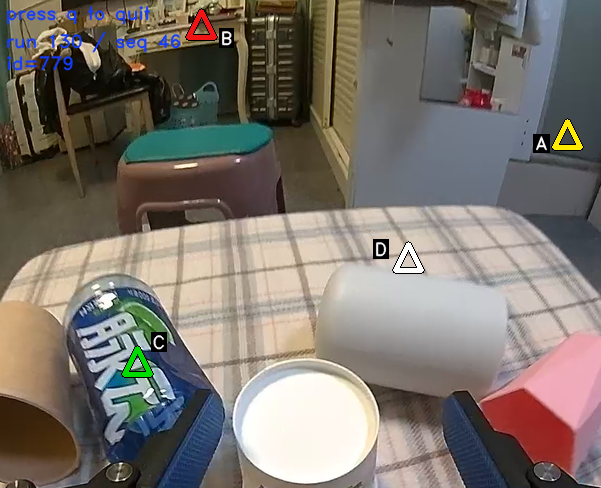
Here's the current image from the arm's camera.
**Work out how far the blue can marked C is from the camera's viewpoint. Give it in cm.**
About 16.3 cm.

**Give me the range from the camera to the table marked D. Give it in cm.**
About 33.2 cm.

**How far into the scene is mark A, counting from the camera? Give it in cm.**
About 124.8 cm.

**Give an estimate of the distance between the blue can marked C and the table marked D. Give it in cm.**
About 24.6 cm.

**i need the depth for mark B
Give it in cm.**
About 186.0 cm.

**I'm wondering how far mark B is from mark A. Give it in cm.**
About 191.8 cm.

